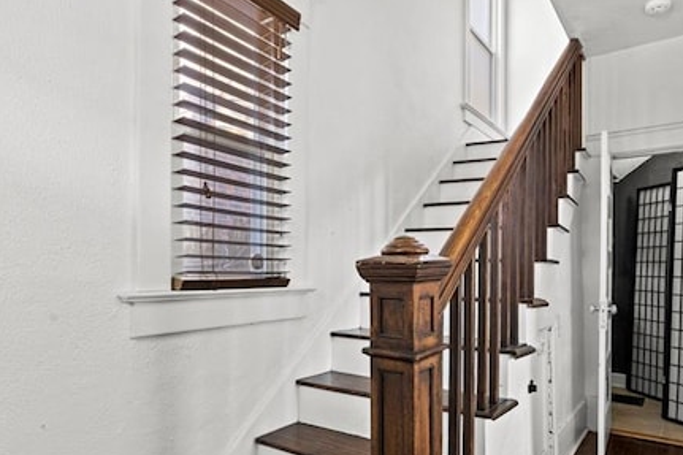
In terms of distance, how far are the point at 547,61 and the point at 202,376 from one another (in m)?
5.01

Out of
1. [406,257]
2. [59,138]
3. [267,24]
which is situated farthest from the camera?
[267,24]

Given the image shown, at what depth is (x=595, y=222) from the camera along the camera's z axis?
355 cm

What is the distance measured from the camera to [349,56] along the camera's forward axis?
280 cm

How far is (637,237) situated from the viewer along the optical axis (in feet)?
15.4

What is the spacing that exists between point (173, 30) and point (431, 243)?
166cm

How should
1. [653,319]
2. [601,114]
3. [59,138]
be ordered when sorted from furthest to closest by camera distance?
1. [653,319]
2. [601,114]
3. [59,138]

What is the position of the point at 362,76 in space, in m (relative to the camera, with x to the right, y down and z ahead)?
(0.12, -0.81, 2.90)

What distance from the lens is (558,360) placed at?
2.76 meters

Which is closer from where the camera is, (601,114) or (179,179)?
(179,179)

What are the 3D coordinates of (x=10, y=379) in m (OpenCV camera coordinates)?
(-0.90, 0.42, 1.48)

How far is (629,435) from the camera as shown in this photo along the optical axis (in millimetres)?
3209

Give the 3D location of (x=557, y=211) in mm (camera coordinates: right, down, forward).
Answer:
(1150, -83, 2694)

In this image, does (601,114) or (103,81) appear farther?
(601,114)

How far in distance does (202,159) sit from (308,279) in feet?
2.55

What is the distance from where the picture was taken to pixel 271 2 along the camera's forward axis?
226cm

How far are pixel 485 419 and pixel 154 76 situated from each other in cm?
164

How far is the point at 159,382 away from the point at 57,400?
0.33m

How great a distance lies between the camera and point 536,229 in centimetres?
249

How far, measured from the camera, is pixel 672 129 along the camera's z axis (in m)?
3.17

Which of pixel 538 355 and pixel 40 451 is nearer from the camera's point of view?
pixel 40 451

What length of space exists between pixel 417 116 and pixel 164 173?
6.49 ft

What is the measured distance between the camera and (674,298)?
12.9ft
